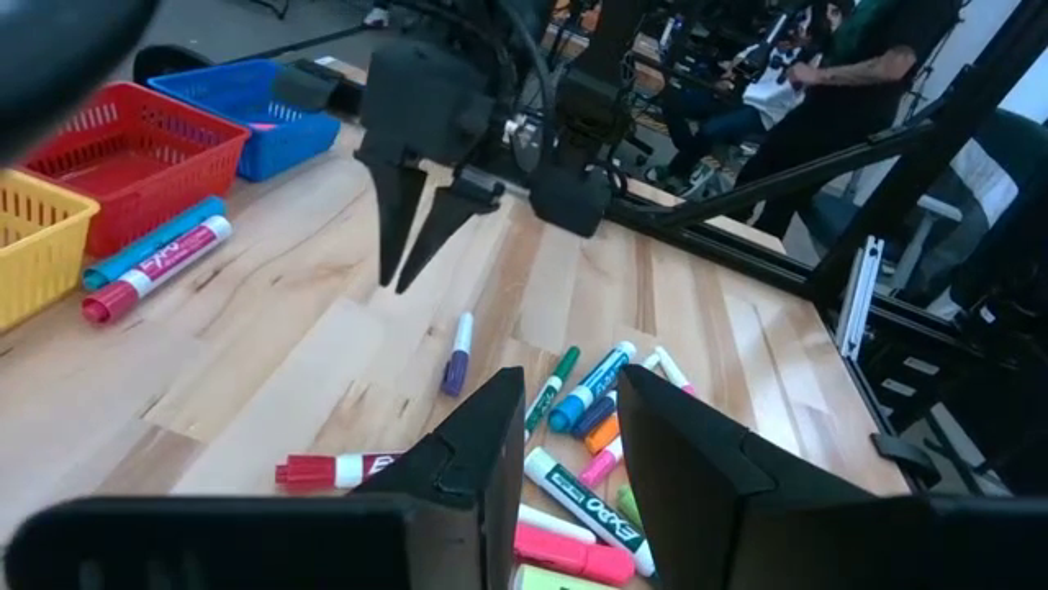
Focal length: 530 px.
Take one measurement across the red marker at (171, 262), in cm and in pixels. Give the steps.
Physical size ≈ 11.5 cm
Opposite edges: (85, 319), (229, 225)
Size in the image = √((229 - 85)² + (319 - 225)²) = 172 px
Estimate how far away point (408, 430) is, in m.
0.325
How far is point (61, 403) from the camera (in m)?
0.265
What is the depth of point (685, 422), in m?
0.078
